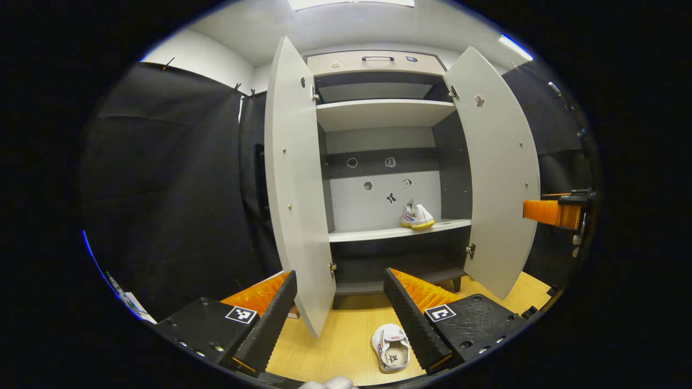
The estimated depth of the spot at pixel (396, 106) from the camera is 18.7 in.
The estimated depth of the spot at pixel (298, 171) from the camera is 11.8 in.
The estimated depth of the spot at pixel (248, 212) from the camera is 36.1 in.
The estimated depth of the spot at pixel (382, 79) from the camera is 19.1 in.
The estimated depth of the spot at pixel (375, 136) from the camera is 28.1 in.
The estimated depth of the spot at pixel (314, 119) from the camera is 17.2 in.
